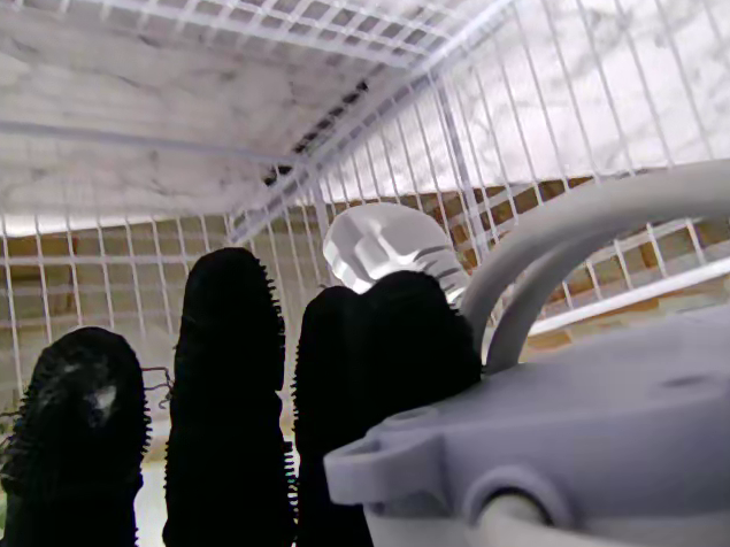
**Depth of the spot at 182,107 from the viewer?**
About 345 mm

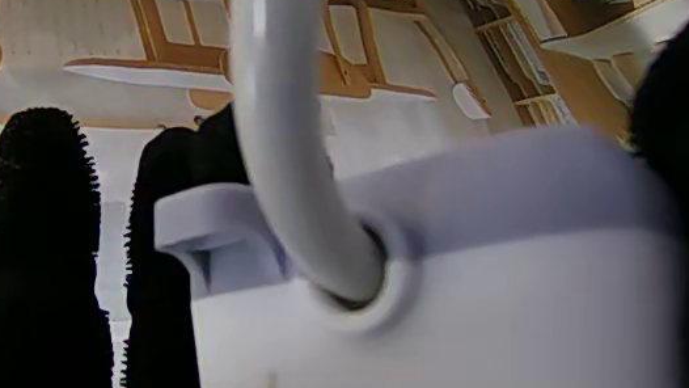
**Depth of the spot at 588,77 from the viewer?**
About 1094 mm

